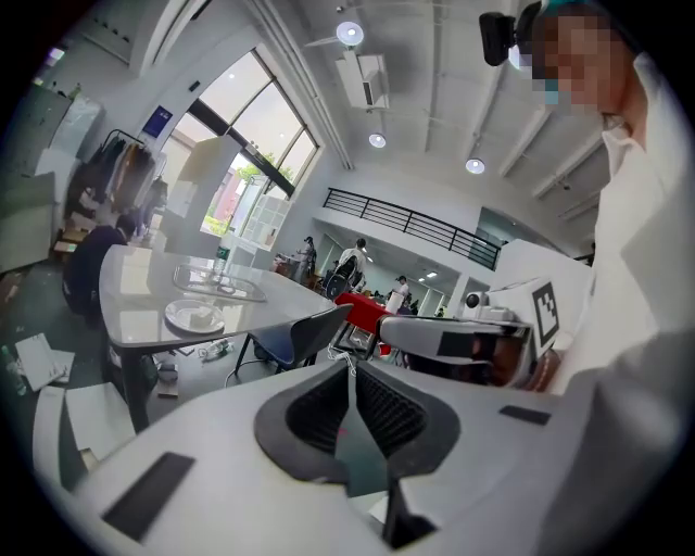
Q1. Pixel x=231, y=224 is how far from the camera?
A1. roughly 371.7 centimeters

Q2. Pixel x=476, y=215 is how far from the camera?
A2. roughly 437.2 centimeters

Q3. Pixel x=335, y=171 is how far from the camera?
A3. roughly 554.0 centimeters

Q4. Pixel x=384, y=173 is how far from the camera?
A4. roughly 527.9 centimeters

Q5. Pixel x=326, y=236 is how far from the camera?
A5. roughly 696.6 centimeters

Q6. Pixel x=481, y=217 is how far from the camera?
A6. roughly 457.7 centimeters

